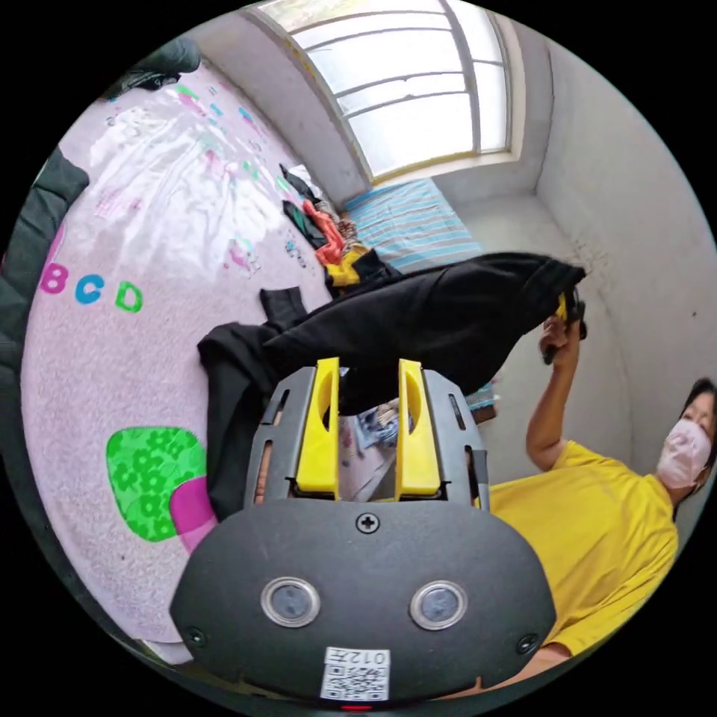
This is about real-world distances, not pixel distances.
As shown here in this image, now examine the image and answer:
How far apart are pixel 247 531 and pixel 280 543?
10 mm

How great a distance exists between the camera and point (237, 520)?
43 mm

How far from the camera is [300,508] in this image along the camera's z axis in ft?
0.16

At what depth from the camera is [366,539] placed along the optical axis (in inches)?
1.67

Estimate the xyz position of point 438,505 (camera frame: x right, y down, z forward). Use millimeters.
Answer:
(22, 40, 49)

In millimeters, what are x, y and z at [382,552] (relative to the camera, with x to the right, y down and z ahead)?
(5, 46, 39)

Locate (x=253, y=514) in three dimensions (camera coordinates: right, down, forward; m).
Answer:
(-0.031, 0.042, 0.045)

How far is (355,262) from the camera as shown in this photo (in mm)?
865

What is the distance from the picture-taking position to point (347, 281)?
834 millimetres

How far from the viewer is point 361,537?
0.140ft

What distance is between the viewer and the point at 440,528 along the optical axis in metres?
0.04

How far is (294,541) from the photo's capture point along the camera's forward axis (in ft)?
0.13

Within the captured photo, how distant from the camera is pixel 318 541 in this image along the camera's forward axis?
0.135 ft

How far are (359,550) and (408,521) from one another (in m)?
0.01
